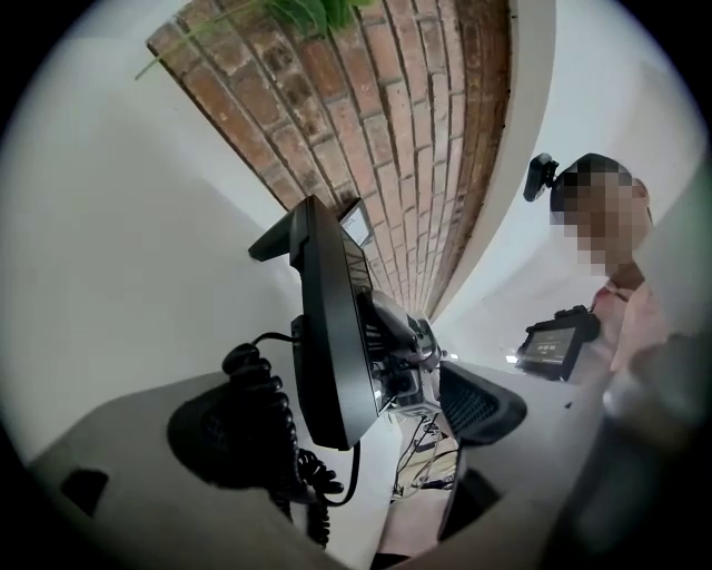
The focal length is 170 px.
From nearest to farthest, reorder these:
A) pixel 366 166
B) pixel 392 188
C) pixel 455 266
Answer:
pixel 366 166, pixel 392 188, pixel 455 266

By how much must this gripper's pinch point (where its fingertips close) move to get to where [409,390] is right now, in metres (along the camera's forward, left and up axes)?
(0.059, -0.054, -0.070)

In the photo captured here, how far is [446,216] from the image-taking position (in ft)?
1.997

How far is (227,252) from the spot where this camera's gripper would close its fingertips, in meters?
0.185

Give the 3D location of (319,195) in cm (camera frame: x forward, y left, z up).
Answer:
(37.0, 8.5, 21.0)

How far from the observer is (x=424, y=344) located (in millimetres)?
203

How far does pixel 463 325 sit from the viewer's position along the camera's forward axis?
3514mm

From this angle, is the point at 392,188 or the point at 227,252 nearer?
the point at 227,252

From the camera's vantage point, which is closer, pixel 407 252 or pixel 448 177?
pixel 448 177

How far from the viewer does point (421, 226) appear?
2.004ft

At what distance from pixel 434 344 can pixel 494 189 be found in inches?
25.40

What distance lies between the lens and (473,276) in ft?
3.261

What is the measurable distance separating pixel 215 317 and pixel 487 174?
2.710 feet

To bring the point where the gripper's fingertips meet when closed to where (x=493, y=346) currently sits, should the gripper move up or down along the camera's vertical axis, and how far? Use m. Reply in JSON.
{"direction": "down", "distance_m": 1.435}

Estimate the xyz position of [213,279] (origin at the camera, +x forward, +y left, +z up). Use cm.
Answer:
(13.4, 13.7, 0.3)

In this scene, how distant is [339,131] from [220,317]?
367 mm

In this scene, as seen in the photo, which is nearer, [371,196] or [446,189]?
[371,196]

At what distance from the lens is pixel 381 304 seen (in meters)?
0.172

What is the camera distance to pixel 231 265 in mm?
164

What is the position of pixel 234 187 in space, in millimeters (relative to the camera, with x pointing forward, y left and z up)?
(202, 183, 145)

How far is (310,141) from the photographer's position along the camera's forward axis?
0.263 meters

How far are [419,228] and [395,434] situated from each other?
68.1cm

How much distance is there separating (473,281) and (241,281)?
1.370m

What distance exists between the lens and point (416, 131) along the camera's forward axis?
0.990 feet

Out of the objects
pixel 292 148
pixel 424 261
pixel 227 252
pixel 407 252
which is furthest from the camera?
pixel 424 261

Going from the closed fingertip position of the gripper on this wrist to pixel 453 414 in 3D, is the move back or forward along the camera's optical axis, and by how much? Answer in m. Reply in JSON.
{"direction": "back", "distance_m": 0.047}

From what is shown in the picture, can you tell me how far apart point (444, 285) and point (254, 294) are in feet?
5.074
